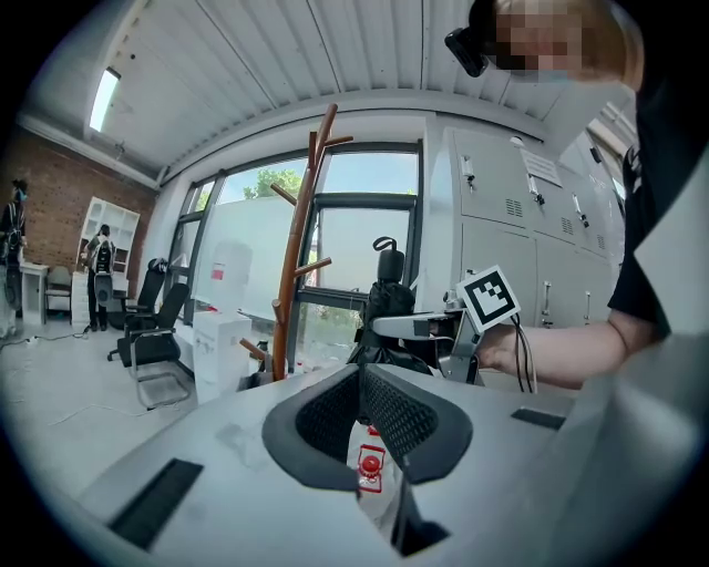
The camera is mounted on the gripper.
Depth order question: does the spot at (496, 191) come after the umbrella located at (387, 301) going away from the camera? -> yes
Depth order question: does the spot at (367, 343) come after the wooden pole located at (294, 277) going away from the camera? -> no
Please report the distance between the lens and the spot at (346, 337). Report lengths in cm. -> around 141.9 cm
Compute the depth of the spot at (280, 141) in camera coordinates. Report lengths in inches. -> around 54.3 in
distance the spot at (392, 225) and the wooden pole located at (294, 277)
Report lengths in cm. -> around 115.0 cm
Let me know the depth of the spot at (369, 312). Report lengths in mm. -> around 240 mm
